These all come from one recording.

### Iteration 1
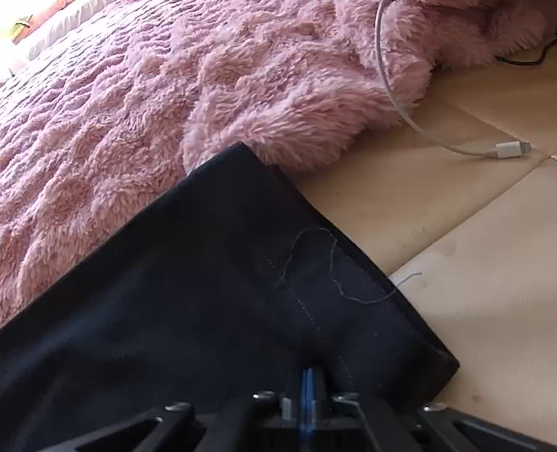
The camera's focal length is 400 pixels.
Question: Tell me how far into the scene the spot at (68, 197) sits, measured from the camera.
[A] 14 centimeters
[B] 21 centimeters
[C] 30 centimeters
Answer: C


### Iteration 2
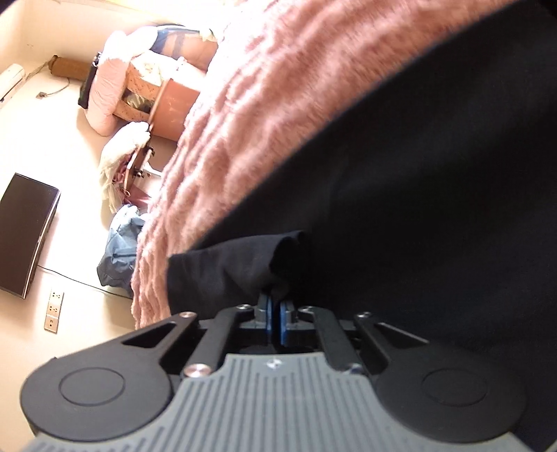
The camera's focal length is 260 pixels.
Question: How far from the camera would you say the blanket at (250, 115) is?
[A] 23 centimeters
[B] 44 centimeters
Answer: A

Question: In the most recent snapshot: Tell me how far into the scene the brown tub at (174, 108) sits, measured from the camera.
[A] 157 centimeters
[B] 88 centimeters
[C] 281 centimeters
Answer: A

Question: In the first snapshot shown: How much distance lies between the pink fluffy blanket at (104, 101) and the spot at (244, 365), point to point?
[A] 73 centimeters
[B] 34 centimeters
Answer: B

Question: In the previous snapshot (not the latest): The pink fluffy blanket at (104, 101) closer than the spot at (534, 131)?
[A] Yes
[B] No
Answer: B

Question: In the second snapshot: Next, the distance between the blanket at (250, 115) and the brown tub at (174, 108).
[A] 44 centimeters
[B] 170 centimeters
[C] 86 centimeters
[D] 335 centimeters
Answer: B

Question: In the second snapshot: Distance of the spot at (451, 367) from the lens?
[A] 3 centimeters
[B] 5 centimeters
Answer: B

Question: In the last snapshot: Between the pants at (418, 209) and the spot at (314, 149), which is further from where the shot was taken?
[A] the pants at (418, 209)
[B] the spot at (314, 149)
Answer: B

